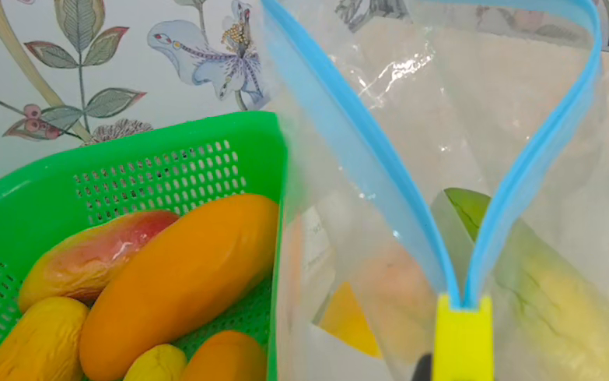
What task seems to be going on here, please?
It looks like a clear slider bag is being opened or closed.
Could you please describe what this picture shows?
A green plastic basket holding yellow and orange fruit-shaped items sits beside a clear zip bag with a blue seal and a yellow slider, with a floral pattern behind them.
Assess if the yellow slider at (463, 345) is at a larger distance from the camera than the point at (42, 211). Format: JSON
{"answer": false}
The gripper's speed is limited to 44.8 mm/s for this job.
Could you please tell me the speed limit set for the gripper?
The gripper's speed limit is 44.8 mm/s.
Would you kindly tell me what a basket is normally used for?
Holding or carrying items
